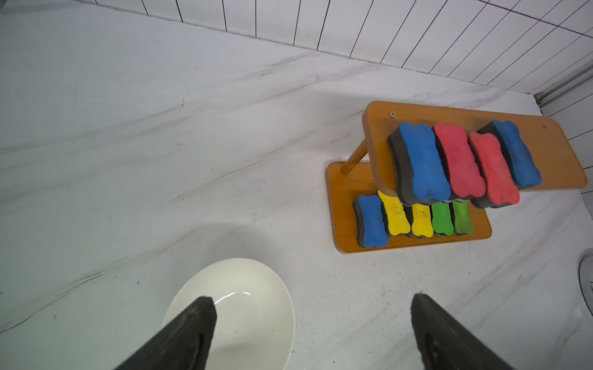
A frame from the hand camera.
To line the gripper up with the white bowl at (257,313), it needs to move 6.0 cm to the left.
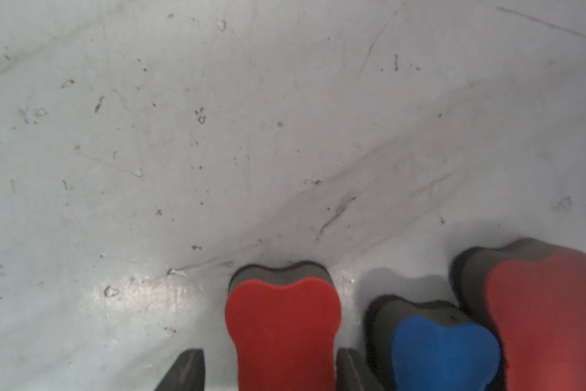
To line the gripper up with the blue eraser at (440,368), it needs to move 5.1 cm to the right.
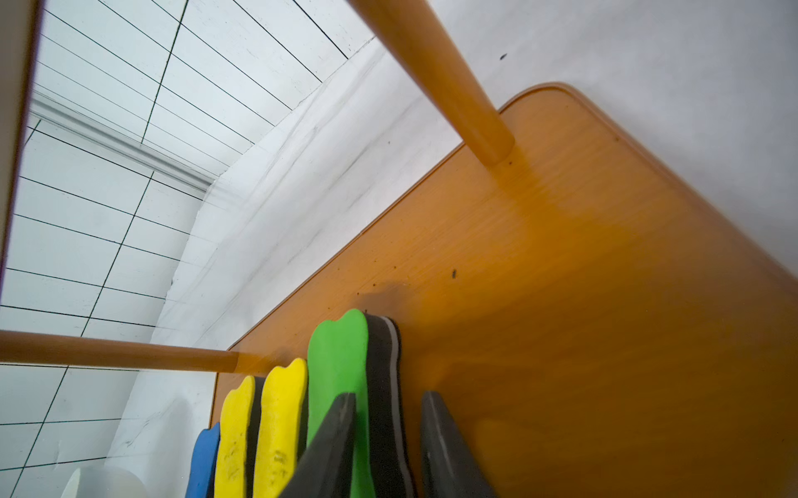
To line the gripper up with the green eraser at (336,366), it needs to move 2.1 cm to the left.
